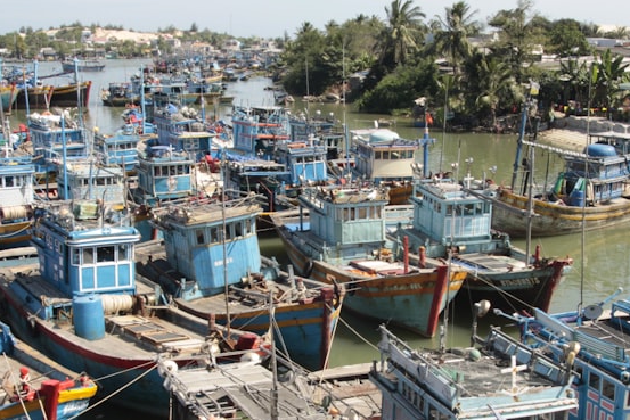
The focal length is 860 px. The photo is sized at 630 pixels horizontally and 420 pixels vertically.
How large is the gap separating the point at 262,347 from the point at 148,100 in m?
56.0

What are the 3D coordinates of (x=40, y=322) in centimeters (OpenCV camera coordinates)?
(-672, 277, 2096)

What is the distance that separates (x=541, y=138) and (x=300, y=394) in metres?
55.6

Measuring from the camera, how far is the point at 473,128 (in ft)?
226

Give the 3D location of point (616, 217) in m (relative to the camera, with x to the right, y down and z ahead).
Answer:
(13.47, 0.36, 38.11)

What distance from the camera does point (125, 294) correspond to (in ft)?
71.6

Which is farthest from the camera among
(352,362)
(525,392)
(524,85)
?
(524,85)

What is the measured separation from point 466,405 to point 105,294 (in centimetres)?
1242

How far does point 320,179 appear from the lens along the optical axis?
36082mm

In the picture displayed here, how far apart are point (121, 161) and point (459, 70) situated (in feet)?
130

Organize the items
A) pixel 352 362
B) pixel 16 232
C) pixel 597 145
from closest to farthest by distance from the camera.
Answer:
pixel 352 362 → pixel 16 232 → pixel 597 145

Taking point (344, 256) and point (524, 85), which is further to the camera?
point (524, 85)

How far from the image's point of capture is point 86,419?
19.5 m

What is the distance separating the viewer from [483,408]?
11.7 m

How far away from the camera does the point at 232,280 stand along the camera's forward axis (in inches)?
935

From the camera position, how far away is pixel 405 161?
38.9 m

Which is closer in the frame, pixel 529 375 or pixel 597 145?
pixel 529 375

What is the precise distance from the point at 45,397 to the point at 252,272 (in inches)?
362

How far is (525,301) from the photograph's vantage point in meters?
25.7

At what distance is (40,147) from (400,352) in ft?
115

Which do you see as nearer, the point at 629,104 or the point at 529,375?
the point at 529,375

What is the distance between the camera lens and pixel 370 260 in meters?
26.5

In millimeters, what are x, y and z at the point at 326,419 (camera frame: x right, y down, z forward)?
(154, 2838, 11447)
